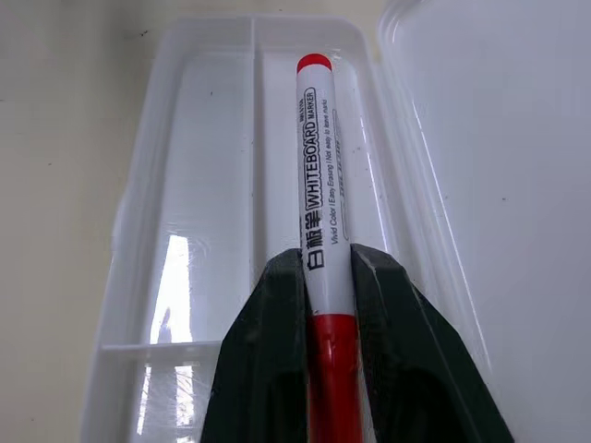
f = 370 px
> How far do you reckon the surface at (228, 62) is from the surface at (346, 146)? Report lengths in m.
Straight line: 0.074 metres.
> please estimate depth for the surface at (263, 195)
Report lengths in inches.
Around 5.3 inches.
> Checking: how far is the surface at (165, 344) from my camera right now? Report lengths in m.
0.109 metres.
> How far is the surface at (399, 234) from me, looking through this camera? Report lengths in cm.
It's roughly 12.6 centimetres from the lens.
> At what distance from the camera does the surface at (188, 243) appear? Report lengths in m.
Maybe 0.125 metres.
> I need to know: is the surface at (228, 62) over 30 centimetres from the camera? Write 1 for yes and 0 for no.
0
